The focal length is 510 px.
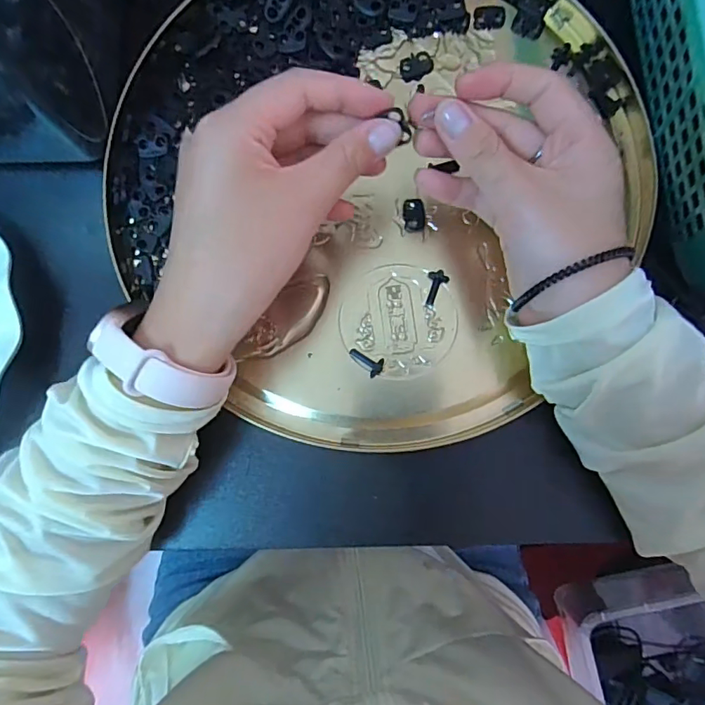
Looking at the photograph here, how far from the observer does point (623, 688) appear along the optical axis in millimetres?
608

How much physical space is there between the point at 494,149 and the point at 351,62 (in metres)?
0.129

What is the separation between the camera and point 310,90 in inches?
8.39

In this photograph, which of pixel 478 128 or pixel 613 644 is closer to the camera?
pixel 478 128

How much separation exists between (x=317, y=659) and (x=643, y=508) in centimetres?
22.4

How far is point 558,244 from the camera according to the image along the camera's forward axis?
0.208 metres

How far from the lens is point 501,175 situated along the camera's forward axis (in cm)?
21.9

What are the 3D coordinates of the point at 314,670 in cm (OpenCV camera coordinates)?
(-2.4, 20.2, 32.4)

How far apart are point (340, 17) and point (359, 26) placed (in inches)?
0.48

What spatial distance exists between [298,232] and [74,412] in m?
0.117

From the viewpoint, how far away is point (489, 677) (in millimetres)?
269

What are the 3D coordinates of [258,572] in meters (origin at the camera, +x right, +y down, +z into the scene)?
(-0.077, 0.181, 0.419)

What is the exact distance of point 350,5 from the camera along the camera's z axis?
0.979 feet

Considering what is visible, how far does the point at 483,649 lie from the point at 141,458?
0.732ft

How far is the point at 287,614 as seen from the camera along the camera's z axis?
0.371m

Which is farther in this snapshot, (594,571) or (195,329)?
(594,571)

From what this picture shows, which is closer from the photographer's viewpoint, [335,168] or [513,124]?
[335,168]

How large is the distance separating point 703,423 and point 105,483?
0.811ft

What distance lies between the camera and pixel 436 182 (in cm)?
25.2

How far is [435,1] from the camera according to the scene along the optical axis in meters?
0.301

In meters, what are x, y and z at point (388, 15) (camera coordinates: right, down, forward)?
(0.021, -0.198, 0.299)

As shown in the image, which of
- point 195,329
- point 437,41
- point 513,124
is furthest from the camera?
point 437,41

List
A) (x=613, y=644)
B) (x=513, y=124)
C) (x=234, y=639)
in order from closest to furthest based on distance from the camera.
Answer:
(x=513, y=124) → (x=234, y=639) → (x=613, y=644)
